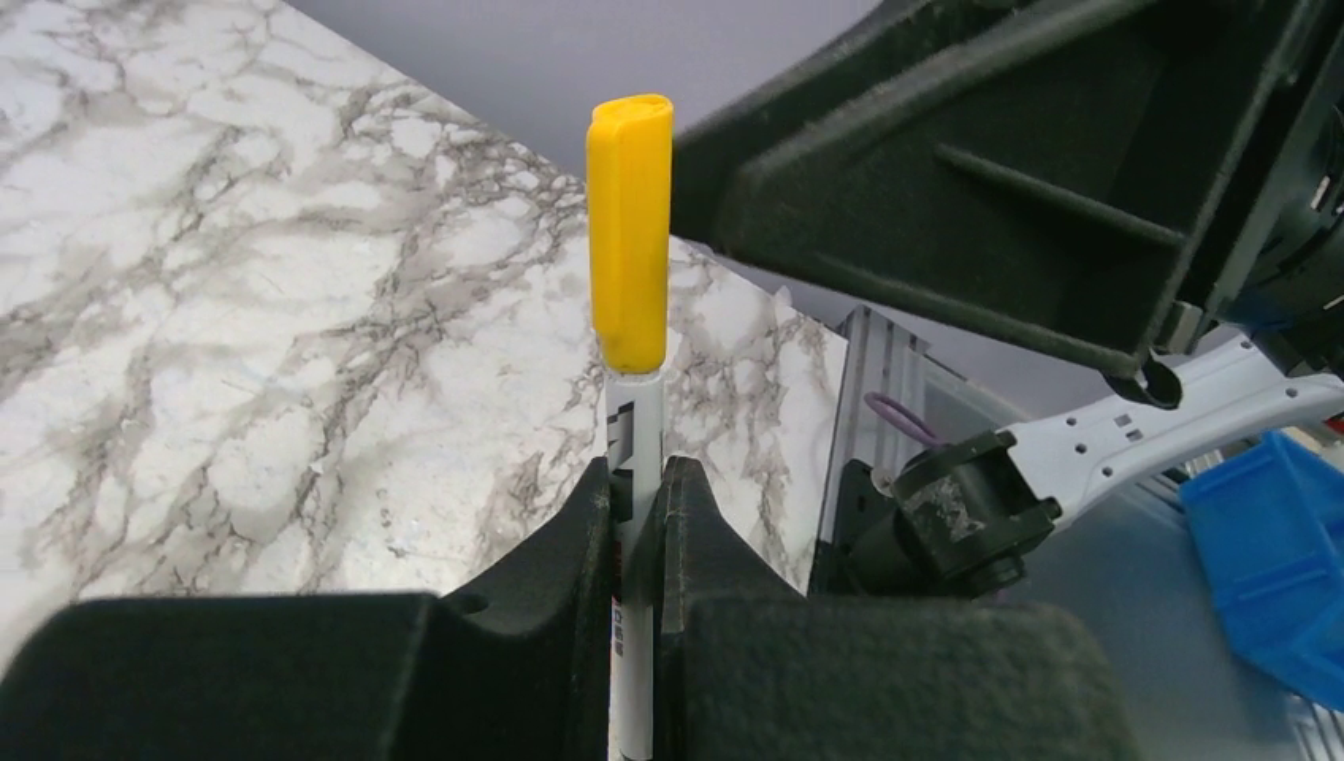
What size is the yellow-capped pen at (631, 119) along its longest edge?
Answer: 0.041 m
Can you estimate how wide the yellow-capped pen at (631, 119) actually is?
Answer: 0.012 m
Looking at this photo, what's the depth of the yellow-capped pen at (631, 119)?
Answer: 0.096 m
